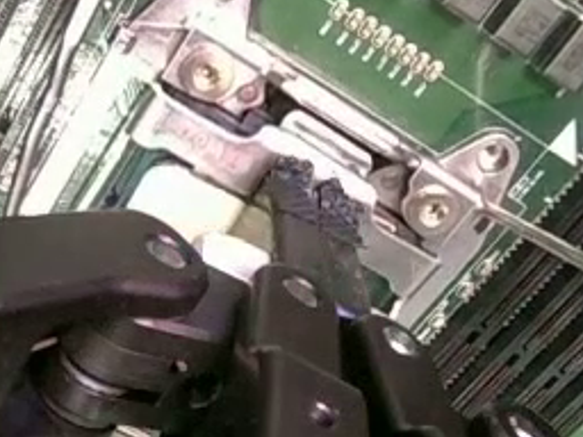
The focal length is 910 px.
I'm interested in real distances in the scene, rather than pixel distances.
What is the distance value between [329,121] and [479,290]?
0.047m

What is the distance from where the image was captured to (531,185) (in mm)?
167

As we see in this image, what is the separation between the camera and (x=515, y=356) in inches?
7.09

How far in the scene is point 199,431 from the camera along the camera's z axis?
10.7cm

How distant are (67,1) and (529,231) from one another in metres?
0.083

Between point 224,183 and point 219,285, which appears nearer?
point 219,285

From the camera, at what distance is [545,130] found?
16.2cm

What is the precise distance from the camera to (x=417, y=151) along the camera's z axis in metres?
0.158

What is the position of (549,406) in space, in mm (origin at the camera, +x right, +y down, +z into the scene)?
(53, 39, 188)

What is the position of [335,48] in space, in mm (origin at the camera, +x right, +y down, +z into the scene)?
(7, -28, 152)

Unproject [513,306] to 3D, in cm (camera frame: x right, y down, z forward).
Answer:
(4.2, 1.7, 17.5)

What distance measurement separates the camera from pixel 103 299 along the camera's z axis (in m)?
0.099

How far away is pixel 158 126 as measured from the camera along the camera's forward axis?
14.9 cm

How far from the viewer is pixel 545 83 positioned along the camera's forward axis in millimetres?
158

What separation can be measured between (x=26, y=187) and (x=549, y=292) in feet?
0.324

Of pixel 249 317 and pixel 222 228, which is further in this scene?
pixel 222 228

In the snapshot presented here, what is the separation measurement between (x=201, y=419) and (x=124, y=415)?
10 millimetres

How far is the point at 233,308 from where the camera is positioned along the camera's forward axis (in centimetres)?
11.9

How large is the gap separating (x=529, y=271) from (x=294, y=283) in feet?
0.218

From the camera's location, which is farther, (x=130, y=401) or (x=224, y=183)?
(x=224, y=183)

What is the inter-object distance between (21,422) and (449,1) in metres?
0.089
